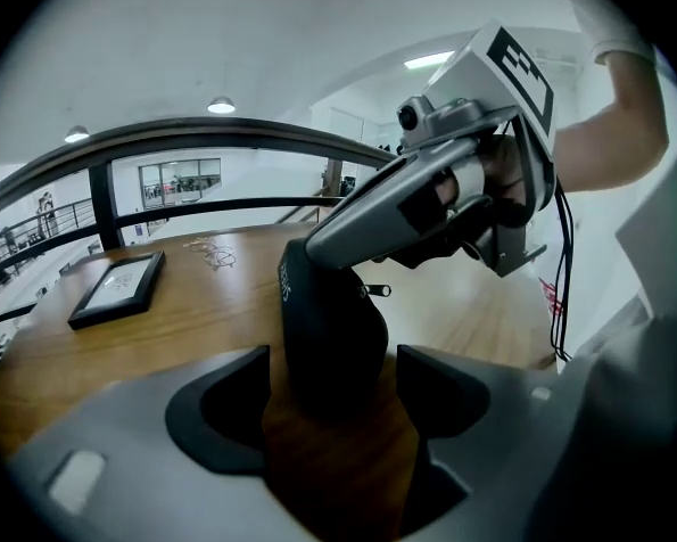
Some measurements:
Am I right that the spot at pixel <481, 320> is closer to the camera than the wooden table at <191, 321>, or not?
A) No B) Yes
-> A)
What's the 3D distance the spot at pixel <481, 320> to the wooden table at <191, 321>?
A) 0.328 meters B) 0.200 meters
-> A)
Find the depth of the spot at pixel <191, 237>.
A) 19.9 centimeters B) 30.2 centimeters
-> B)
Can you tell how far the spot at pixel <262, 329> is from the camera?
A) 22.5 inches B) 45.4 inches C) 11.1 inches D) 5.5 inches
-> D)
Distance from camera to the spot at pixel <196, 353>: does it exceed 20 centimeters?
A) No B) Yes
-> A)
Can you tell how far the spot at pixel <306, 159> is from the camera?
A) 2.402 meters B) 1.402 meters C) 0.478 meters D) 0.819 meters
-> A)
